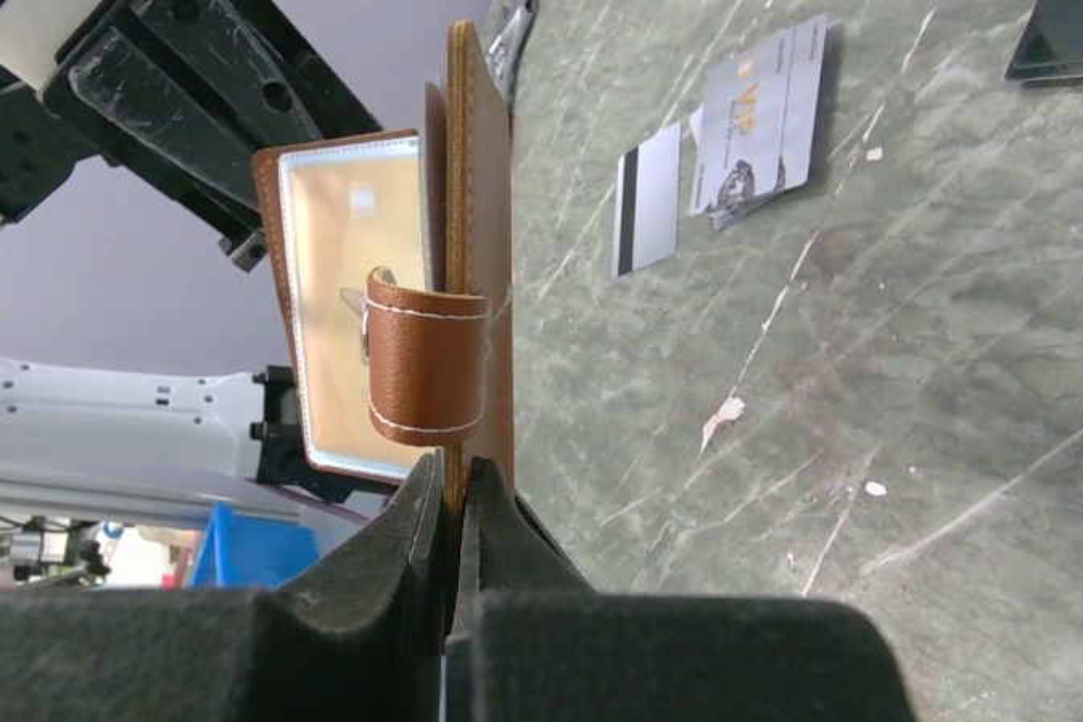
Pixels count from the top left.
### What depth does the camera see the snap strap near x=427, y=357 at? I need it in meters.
approximately 0.108m

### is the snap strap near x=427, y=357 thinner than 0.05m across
yes

